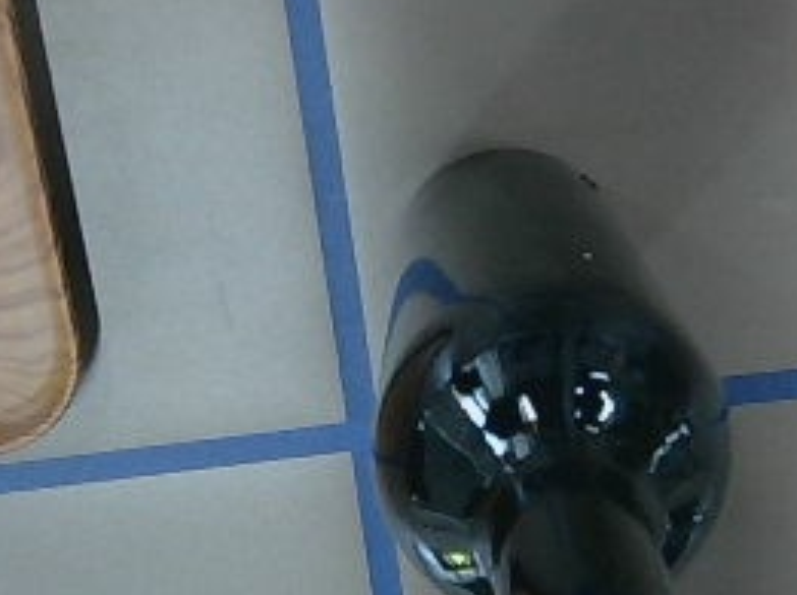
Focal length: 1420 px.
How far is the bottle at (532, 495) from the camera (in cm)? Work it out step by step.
Actual size ~ 6.6 cm
Edge pixels: (387, 491), (720, 502)
Apparent size = sqrt((720 - 387)**2 + (502 - 491)**2) = 333 px
Depth = focal length * actual size / apparent size = 1420 * 6.6 / 333 = 28.1 cm
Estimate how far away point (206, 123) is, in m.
0.422
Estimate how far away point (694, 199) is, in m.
0.423
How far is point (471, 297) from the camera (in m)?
0.294
